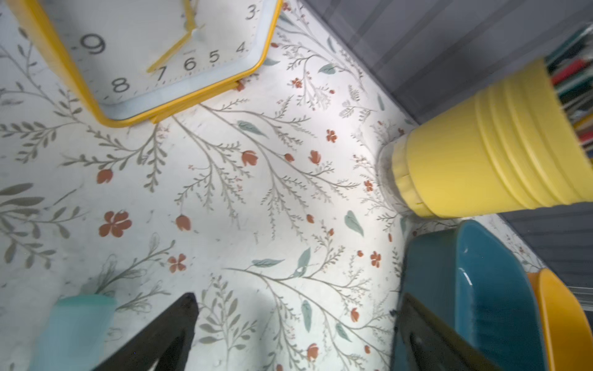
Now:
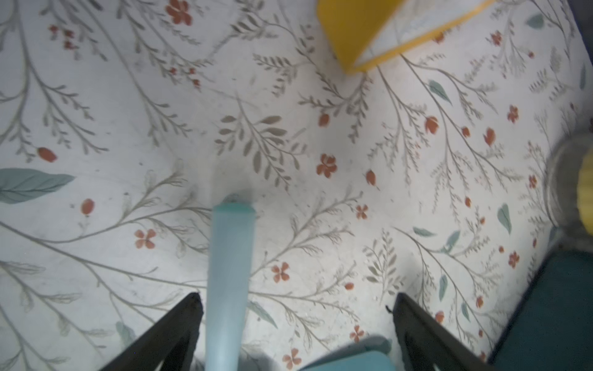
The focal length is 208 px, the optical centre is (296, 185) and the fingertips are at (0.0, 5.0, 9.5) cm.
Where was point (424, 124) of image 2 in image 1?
[241, 159]
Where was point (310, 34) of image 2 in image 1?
[73, 96]
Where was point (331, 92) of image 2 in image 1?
[113, 146]
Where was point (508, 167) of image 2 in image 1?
[341, 179]
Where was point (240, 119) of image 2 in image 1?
out of view
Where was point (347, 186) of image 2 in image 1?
[151, 239]
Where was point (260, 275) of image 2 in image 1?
out of view
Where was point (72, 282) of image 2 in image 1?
out of view
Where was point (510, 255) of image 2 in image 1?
[371, 256]
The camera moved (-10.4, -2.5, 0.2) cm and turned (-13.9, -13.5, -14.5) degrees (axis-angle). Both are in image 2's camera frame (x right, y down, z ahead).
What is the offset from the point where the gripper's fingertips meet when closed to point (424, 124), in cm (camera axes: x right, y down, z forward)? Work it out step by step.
In image 1: (241, 159)
Lens distortion: small
Corrected for the turn = (241, 159) rotated by (13.9, 13.5, 14.5) degrees = (304, 99)
Shift in x = 304 - 424 = -120 px
Pixels from centre = 304 - 296 = 8 px
Depth = (focal length × move right - pixels from centre × move ahead) / shift = (208 × (-10.4) - 8 × 0.2) / (-120) = (-2163.2 - 1.6) / (-120) = -2164.8 / (-120) = 18.0 cm
Right of the camera ≈ 11.1 cm
Down from the camera ≈ -4.9 cm
Offset = (right, down, depth) - fingertips = (11.1, -4.9, 18.0) - (0.0, 5.0, 9.5) = (11.1, -9.9, 8.5) cm
Is that point where the fingertips would close? no
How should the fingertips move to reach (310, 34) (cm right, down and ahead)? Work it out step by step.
In image 1: (73, 96)
Lens distortion: small
Corrected for the turn = (73, 96) rotated by (13.9, 13.5, 14.5) degrees = (165, 5)
Shift in x = 165 - 310 = -145 px
Pixels from centre = 165 - 296 = -131 px
Depth = (focal length × move right - pixels from centre × move ahead) / shift = (208 × (-10.4) - (-131) × 0.2) / (-145) = (-2163.2 - (-26.2)) / (-145) = -2137 / (-145) = 14.7 cm
Right of the camera ≈ 1.0 cm
Down from the camera ≈ -10.0 cm
Offset = (right, down, depth) - fingertips = (1.0, -10.0, 14.7) - (0.0, 5.0, 9.5) = (1.0, -15.0, 5.2) cm
Is that point where the fingertips would close? no
